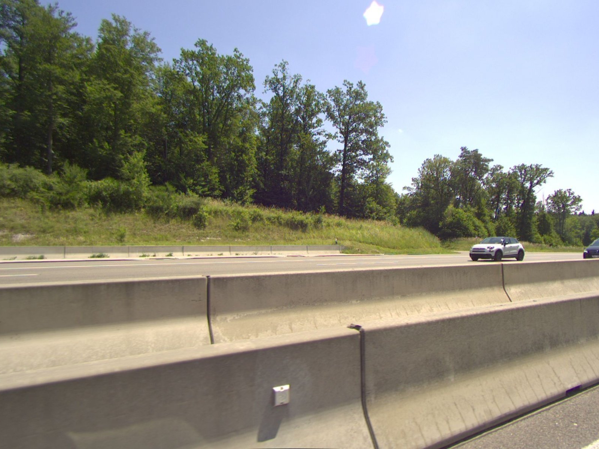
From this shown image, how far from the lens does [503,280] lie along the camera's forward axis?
7497 millimetres

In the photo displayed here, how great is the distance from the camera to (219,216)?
3268cm

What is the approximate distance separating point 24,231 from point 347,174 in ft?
133

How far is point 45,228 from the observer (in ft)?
81.5

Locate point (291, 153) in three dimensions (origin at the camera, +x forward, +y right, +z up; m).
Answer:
(64.81, -1.46, 11.93)

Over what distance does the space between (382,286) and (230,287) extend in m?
2.52

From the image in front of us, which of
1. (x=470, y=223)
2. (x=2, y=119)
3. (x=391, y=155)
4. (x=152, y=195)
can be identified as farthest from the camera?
(x=470, y=223)

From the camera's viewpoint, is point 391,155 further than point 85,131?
Yes

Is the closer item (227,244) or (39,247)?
(39,247)

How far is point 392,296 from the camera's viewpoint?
584 cm

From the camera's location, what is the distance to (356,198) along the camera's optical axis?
2236 inches

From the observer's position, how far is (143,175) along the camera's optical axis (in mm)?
30496

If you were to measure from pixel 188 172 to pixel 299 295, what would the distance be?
138 ft

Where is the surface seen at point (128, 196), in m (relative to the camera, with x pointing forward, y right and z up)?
(29.74, -13.82, 2.15)

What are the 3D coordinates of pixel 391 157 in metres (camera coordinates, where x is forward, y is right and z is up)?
(52.69, 13.11, 9.13)

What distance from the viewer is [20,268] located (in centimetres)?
1465

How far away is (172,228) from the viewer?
96.8ft

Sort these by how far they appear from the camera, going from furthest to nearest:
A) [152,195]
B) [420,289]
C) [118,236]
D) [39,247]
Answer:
[152,195]
[118,236]
[39,247]
[420,289]

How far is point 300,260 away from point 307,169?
111 ft

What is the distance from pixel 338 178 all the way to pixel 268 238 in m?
25.0

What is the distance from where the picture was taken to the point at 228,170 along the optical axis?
153 feet

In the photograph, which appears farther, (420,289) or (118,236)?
(118,236)

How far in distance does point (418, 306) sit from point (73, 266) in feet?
47.7
